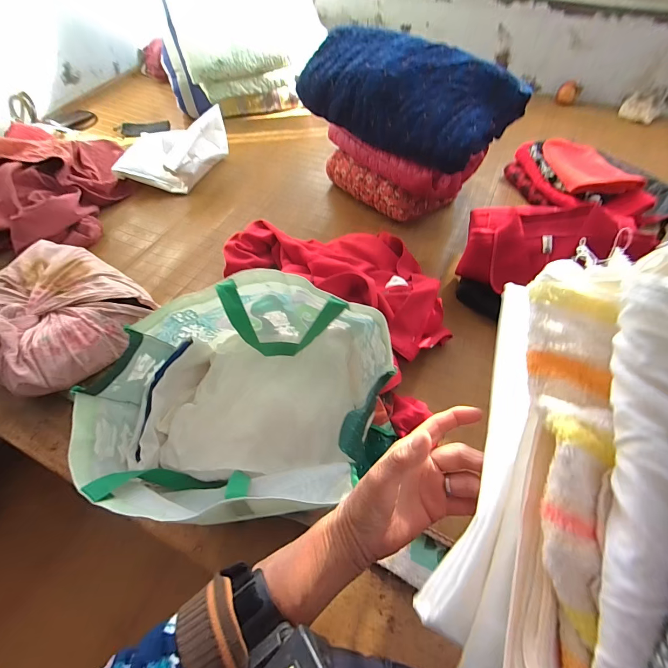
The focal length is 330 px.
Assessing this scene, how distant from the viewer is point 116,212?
1010mm

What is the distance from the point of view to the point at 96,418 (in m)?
0.414

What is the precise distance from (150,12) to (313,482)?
6.595ft

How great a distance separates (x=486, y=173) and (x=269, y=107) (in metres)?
0.865

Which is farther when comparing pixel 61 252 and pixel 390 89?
pixel 61 252

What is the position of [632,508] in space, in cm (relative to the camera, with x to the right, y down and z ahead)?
(14.3, 8.4, 15.6)

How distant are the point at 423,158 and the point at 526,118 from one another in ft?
2.742

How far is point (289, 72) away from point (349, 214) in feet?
2.125

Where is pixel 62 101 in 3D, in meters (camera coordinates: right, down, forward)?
(-1.041, -0.892, 1.250)

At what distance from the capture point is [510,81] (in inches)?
26.77

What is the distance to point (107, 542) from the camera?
3.749 ft

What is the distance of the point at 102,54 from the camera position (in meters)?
1.324

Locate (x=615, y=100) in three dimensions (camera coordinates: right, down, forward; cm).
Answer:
(106.1, -88.2, 122.7)

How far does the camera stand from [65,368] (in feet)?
2.067

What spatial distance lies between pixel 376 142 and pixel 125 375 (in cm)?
74.6

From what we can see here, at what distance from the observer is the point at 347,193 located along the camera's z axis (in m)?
1.032

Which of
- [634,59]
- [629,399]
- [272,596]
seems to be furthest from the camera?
[634,59]

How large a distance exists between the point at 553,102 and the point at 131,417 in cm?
175.0

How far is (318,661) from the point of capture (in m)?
0.207

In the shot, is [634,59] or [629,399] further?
[634,59]

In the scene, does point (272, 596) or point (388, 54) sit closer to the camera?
point (272, 596)

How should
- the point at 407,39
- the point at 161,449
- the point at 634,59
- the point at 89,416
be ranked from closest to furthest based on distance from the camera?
the point at 89,416
the point at 161,449
the point at 407,39
the point at 634,59

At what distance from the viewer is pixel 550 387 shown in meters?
0.207
